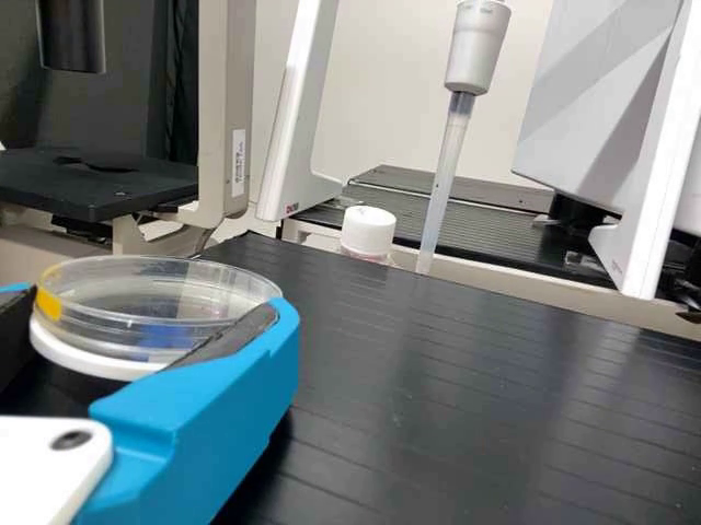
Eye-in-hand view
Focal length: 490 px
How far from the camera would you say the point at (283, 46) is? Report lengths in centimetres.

104.6 centimetres

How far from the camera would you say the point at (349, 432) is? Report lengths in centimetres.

17.1 centimetres

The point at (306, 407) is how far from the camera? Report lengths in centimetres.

18.2 centimetres

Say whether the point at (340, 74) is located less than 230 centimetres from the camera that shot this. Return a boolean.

true

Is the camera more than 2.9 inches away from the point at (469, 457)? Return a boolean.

true

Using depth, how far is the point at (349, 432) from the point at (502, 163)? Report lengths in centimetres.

94.7 centimetres

